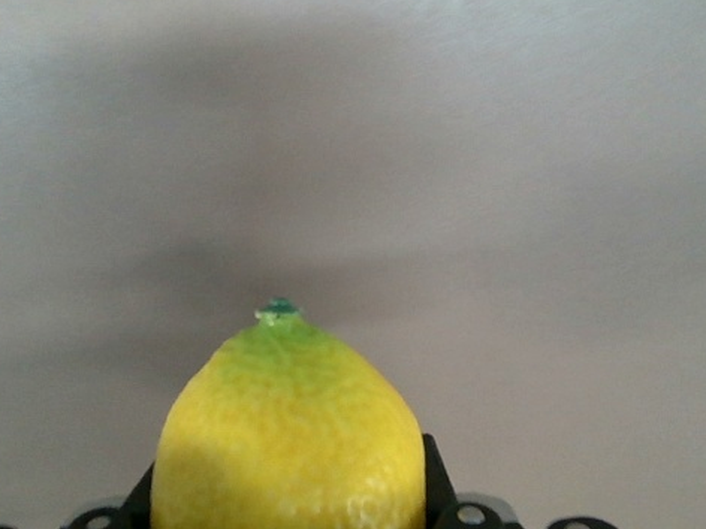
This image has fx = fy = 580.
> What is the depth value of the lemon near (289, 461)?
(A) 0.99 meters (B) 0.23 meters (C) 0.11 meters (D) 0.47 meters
C
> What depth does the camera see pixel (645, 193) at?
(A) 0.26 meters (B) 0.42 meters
A
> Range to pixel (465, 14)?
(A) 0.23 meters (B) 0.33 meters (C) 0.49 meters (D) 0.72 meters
A
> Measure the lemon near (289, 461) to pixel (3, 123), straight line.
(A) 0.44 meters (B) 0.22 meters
B
